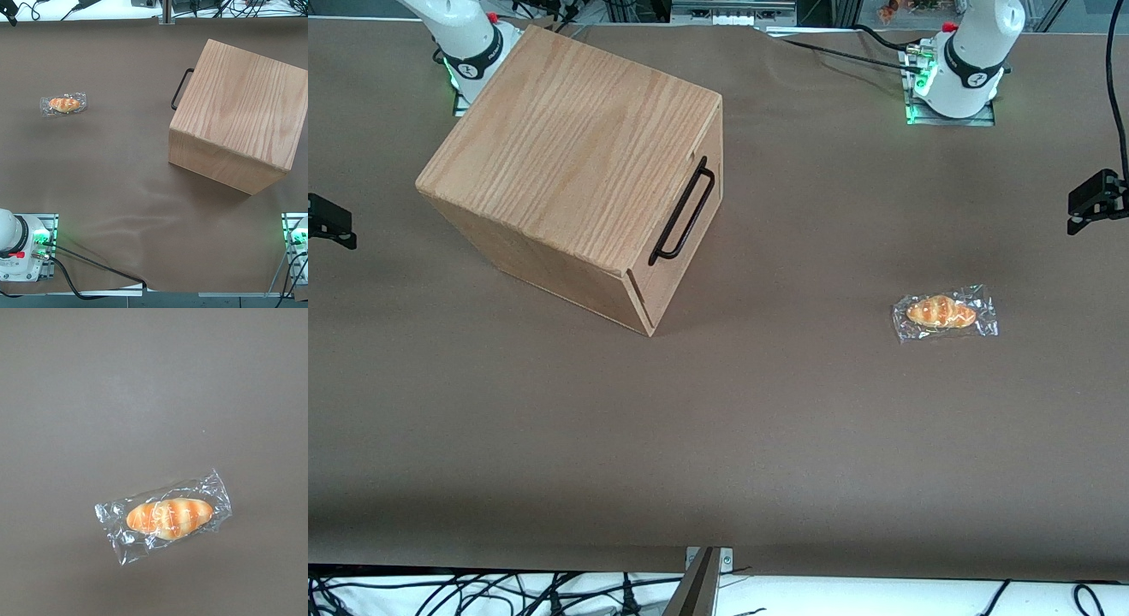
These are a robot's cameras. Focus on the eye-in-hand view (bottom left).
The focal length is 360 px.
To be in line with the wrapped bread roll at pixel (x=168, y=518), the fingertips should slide 6.4 cm to the right.
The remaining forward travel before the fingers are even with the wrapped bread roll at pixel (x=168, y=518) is 37.1 cm.
